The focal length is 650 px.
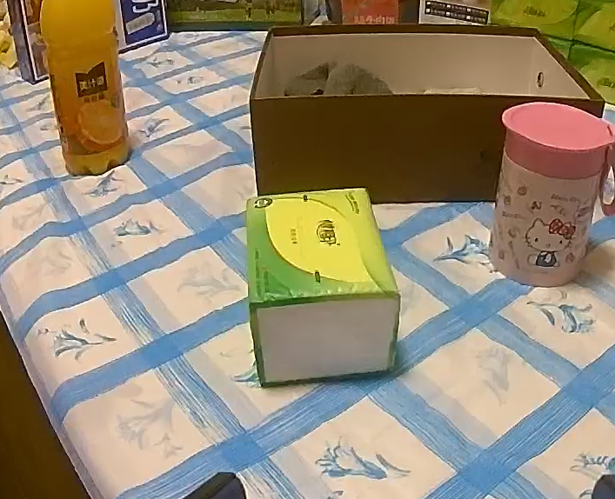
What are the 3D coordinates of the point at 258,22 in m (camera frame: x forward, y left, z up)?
(1.167, 0.102, 0.426)

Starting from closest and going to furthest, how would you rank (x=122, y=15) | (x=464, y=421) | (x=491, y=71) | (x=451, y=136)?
(x=464, y=421), (x=451, y=136), (x=491, y=71), (x=122, y=15)

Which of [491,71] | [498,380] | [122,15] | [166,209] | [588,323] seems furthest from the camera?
[122,15]

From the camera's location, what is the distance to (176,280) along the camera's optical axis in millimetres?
568

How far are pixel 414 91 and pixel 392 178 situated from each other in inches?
9.66

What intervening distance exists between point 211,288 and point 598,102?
40.2 centimetres

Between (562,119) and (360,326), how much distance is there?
248 mm

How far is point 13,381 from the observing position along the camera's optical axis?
119.1 centimetres

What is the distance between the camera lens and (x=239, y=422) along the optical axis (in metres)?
0.434

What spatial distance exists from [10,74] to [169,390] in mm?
924

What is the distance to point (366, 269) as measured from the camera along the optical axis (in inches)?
17.06

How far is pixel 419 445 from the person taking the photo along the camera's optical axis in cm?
40.6

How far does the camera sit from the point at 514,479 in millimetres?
377

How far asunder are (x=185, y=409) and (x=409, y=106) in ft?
1.087

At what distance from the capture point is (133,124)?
33.81 inches

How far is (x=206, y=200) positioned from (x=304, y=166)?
116mm

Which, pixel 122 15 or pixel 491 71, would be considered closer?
pixel 491 71

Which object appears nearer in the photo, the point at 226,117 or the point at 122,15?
the point at 226,117

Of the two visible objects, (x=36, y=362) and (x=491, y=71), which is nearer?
(x=36, y=362)

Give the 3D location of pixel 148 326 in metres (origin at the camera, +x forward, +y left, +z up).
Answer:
(0.521, 0.132, -0.060)

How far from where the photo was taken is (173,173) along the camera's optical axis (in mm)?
730

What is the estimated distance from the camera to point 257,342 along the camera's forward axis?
433 mm

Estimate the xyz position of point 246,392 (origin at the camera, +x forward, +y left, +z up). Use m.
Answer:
(0.456, 0.045, -0.101)
